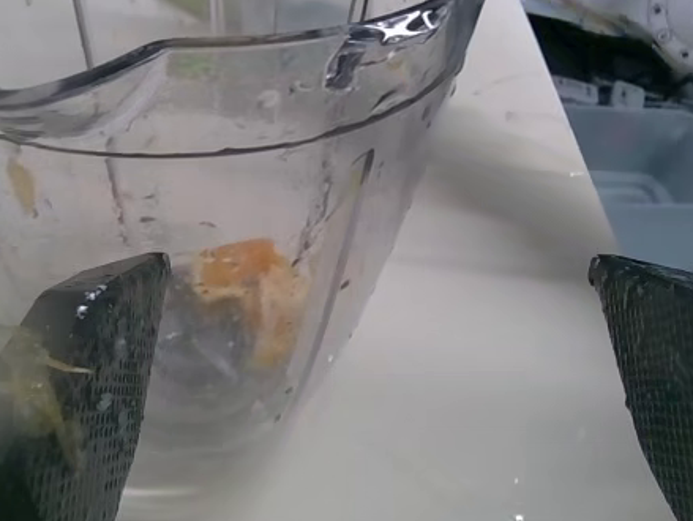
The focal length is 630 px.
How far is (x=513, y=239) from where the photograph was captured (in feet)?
1.013

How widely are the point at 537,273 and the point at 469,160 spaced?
8.1 cm

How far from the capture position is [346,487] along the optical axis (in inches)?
8.39

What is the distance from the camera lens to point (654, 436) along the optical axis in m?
0.086

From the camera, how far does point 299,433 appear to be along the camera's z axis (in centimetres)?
22.2

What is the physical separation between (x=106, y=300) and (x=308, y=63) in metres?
0.037

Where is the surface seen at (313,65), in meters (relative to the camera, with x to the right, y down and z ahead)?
(-0.004, -0.024, 0.074)

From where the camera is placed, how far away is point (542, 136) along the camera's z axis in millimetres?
373

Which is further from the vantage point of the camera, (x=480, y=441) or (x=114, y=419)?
(x=480, y=441)

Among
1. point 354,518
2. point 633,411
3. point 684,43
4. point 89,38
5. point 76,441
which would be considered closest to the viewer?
point 76,441

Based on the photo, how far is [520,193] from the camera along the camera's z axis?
0.333 m

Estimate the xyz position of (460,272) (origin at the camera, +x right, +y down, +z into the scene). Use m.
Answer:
(0.051, 0.005, 0.287)

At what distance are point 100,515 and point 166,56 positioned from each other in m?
0.053

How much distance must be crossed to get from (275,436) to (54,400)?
167mm

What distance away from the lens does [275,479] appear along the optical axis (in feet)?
0.691

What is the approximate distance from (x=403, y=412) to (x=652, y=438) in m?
0.153

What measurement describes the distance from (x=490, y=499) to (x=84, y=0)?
0.200 metres

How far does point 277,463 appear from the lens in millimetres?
214

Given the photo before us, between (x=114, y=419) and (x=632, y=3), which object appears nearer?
(x=114, y=419)

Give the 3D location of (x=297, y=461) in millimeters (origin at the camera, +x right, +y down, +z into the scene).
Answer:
(-17, 69, 216)

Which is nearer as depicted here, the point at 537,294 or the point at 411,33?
the point at 411,33

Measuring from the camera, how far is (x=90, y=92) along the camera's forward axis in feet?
0.214

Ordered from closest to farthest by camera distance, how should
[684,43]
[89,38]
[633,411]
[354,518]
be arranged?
1. [633,411]
2. [89,38]
3. [354,518]
4. [684,43]
